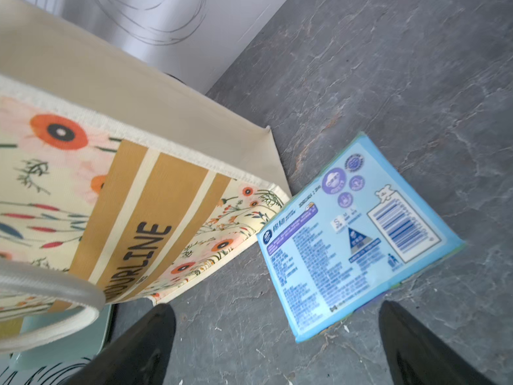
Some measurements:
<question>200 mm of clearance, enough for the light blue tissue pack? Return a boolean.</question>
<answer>True</answer>
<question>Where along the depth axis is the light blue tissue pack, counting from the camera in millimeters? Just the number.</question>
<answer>155</answer>
